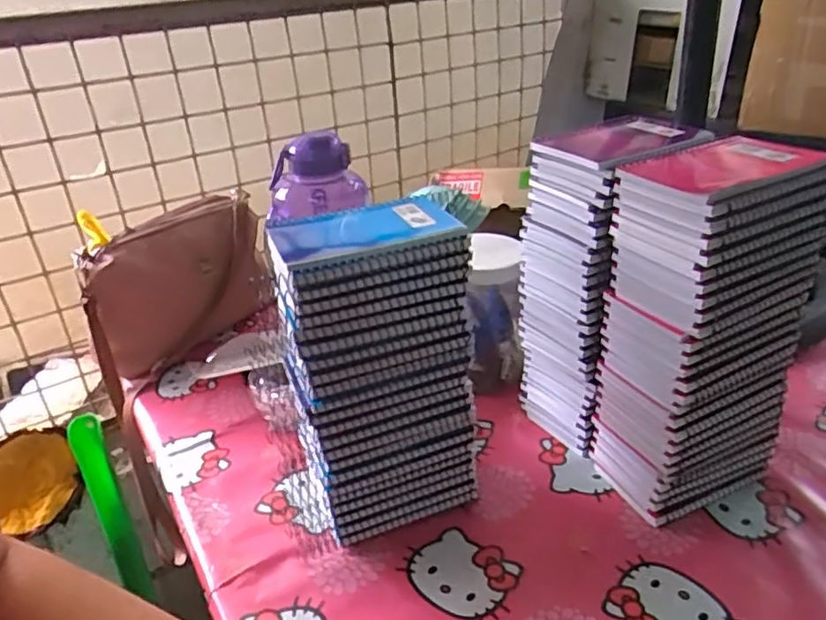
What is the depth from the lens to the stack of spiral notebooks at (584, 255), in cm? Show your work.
Edges: (657, 118), (536, 424)
True span across the view ≈ 31.3 cm
Span in the image = sqrt((657 - 536)^2 + (424 - 118)^2) = 329 px
Focal length ≈ 640 px
Distance = focal length * true span / span in the image = 640 * 31.3 / 329 = 60.9 cm
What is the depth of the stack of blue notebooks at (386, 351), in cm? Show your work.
Edges: (363, 206), (406, 524)
True span across the view ≈ 26.8 cm
Span in the image = sqrt((406 - 363)^2 + (524 - 206)^2) = 321 px
Distance = focal length * true span / span in the image = 640 * 26.8 / 321 = 53.4 cm
